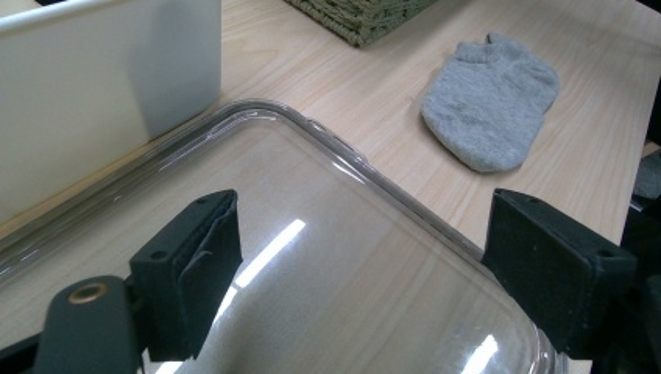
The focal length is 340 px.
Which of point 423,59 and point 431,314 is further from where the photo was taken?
point 423,59

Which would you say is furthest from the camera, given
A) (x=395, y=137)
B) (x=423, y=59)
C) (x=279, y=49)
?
(x=423, y=59)

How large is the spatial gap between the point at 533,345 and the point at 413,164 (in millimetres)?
104

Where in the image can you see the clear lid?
(328,257)

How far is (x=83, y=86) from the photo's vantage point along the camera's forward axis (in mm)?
116

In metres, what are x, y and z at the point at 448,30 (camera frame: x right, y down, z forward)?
(0.098, -0.131, 0.281)

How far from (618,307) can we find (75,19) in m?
0.152

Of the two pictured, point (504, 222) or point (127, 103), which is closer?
point (504, 222)

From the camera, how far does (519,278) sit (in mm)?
83

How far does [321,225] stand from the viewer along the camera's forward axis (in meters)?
0.161

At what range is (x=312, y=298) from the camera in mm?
142

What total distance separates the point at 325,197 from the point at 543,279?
10.7 cm

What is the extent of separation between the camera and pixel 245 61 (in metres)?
0.212

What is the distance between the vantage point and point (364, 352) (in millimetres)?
134

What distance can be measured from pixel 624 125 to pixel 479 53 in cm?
12.7

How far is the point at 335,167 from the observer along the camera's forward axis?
0.179m

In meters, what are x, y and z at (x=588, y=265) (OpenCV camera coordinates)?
(0.049, 0.015, 0.064)

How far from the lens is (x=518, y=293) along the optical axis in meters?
0.084
